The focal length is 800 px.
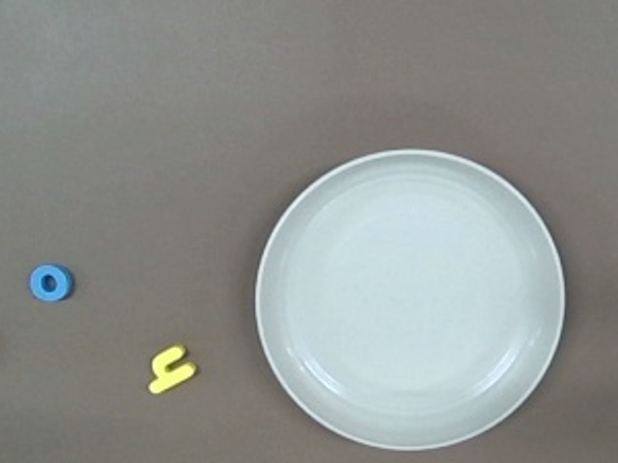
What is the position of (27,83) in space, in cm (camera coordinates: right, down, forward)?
(-17.8, -9.4, 53.9)

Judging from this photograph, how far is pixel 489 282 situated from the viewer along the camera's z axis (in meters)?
0.519

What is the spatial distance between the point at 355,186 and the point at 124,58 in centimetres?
16.8

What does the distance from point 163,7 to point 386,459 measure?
33.5 centimetres

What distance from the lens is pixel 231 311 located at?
54.5cm

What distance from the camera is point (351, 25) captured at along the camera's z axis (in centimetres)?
51.2

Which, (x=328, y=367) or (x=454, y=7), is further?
(x=328, y=367)

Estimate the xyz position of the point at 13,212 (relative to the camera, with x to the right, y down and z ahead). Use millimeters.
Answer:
(-194, -11, 551)

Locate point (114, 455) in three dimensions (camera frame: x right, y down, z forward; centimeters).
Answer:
(-13.6, 15.9, 56.7)

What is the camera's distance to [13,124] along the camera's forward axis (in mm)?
543

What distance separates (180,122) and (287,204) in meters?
0.086

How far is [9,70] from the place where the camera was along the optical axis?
1.767ft

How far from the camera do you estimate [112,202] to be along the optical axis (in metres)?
0.543

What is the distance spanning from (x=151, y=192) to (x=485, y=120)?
0.223 meters

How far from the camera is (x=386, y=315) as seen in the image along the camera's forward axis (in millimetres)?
530

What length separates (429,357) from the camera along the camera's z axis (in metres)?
0.530

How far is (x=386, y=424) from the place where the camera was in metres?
0.531

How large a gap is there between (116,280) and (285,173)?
0.445 feet

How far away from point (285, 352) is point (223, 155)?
135mm
